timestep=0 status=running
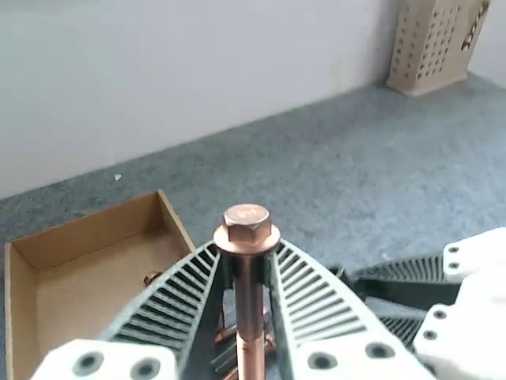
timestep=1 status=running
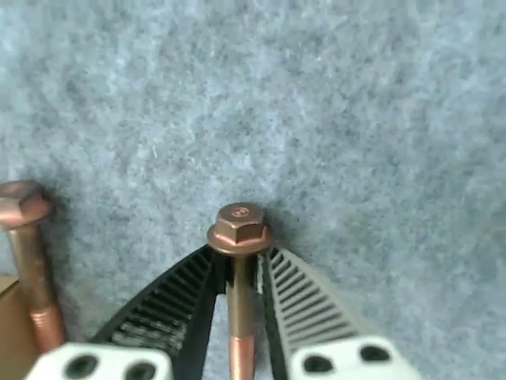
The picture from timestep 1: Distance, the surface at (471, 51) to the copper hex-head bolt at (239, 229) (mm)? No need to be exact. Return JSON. {"answer_mm": 78}
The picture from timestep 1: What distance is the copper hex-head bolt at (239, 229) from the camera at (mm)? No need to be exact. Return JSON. {"answer_mm": 103}
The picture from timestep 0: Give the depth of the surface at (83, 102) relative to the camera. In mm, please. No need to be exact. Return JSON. {"answer_mm": 434}
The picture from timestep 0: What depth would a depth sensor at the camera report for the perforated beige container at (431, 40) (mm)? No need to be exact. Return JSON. {"answer_mm": 545}
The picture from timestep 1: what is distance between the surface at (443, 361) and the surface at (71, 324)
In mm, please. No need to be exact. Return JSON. {"answer_mm": 140}
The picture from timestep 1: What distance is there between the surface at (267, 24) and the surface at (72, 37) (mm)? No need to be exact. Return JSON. {"answer_mm": 55}
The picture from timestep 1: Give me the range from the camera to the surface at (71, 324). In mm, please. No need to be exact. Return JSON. {"answer_mm": 140}
